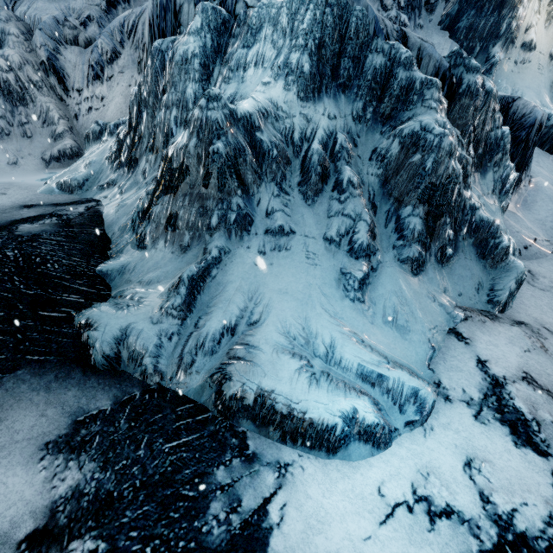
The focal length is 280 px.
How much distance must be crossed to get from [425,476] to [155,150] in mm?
8747

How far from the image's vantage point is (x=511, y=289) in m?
6.08

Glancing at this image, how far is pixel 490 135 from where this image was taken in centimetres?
790

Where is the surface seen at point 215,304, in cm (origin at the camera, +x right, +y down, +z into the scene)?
(-103, 48, 470)

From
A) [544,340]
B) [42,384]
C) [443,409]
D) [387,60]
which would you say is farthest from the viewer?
[387,60]

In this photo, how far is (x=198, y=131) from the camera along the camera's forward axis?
493 cm

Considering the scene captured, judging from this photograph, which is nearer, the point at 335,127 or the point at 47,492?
the point at 47,492

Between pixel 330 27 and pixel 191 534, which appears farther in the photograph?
pixel 330 27

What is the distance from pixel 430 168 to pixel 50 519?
741 centimetres

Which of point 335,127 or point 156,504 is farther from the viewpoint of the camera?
point 335,127

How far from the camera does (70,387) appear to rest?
384 cm

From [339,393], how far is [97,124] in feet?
37.6

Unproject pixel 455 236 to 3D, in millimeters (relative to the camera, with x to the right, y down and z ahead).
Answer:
(4098, -918, 6320)

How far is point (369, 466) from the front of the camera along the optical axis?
12.3 feet

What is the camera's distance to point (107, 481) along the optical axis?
2941 millimetres

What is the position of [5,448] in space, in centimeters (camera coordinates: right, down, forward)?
(-309, 196, 316)

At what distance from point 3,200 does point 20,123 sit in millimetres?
3858

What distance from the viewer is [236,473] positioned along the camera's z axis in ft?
11.2

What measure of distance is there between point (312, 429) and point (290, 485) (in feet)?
2.34

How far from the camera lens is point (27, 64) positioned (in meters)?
9.44

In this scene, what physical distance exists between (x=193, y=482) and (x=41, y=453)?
69.5 inches

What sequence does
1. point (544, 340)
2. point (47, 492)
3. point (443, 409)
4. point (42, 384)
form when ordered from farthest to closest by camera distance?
1. point (544, 340)
2. point (443, 409)
3. point (42, 384)
4. point (47, 492)

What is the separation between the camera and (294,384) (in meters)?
3.75
